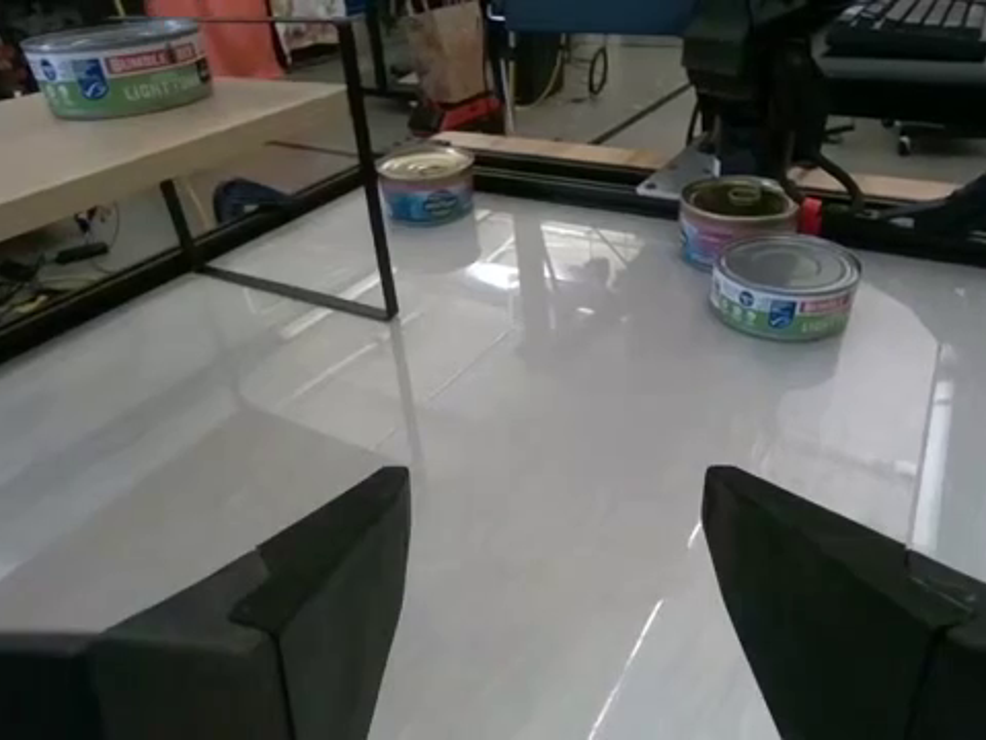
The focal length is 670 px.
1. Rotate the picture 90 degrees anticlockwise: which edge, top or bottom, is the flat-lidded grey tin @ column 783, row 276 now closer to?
top
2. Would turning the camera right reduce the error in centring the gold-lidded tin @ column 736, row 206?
yes
